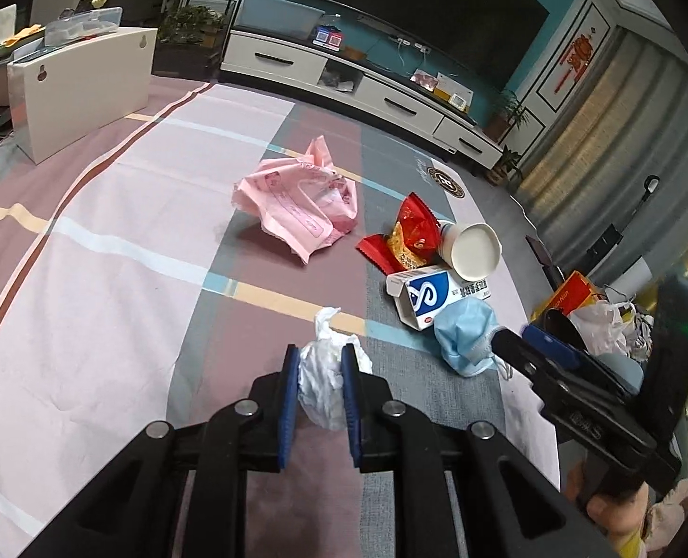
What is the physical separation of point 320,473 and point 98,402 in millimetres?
136

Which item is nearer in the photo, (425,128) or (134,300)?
(134,300)

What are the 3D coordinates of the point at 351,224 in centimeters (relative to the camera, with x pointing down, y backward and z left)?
(-5.0, -26.5, -0.7)

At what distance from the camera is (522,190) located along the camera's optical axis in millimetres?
2287

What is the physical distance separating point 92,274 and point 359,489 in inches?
8.93

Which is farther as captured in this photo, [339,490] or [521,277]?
[521,277]

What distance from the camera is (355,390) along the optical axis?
0.279ft

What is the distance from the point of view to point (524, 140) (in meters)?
2.026

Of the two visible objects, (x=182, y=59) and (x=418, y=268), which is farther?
(x=182, y=59)

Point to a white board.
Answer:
(82, 86)

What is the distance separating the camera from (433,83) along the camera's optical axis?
5.569ft

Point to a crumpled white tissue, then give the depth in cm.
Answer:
[328, 337], 12.7 cm

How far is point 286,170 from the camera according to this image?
191 millimetres

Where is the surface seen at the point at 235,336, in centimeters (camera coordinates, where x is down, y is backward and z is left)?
(3.6, -17.3, 6.8)

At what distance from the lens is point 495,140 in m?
1.950

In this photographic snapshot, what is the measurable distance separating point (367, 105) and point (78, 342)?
190.5 centimetres

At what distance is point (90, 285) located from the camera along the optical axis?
140mm

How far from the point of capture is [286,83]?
4.753 feet

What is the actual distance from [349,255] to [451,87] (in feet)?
7.137
